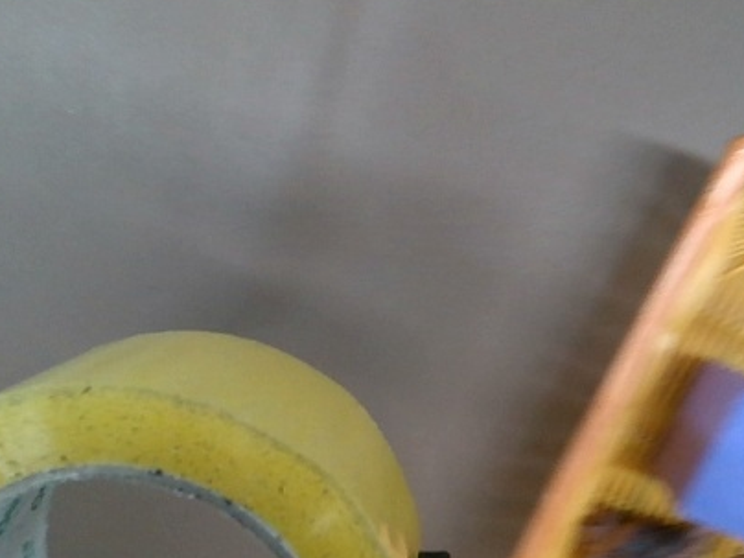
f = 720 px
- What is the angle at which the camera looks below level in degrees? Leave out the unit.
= 78
